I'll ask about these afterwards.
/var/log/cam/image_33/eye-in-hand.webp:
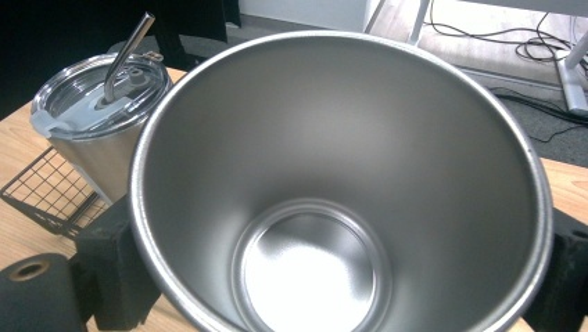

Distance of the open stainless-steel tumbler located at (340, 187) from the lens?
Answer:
12.3cm
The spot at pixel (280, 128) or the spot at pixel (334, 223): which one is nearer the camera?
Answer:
the spot at pixel (280, 128)
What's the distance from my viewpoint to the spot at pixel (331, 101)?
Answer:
10.0cm
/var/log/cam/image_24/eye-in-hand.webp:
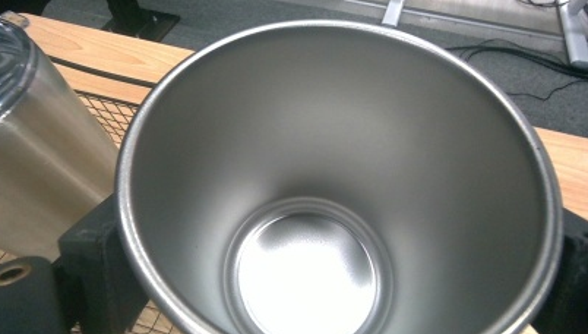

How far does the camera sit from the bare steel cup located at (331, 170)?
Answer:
11.9cm
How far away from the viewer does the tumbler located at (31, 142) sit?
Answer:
13.8cm
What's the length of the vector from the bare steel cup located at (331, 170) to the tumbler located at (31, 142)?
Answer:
13.2cm
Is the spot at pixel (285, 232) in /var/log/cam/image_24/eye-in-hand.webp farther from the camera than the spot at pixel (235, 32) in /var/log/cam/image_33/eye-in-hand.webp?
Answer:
no
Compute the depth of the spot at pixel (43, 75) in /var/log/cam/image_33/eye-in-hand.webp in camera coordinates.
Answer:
99.1cm
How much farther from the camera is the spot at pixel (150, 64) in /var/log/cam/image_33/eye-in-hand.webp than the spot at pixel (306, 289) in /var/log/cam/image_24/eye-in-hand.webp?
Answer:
10.3cm
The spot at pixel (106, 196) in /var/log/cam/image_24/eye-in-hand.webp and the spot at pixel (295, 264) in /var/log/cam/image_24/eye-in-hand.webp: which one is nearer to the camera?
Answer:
the spot at pixel (295, 264) in /var/log/cam/image_24/eye-in-hand.webp
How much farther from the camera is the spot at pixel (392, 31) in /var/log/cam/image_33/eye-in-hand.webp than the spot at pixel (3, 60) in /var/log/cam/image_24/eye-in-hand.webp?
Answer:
168.6cm
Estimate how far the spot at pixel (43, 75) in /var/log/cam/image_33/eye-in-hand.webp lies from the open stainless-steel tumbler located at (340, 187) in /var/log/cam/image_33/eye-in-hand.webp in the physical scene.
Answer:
125.1cm
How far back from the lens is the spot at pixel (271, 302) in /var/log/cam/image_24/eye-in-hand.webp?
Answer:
11.0cm
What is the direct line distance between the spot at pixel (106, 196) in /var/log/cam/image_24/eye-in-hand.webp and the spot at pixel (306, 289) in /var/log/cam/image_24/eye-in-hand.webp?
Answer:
14.3cm
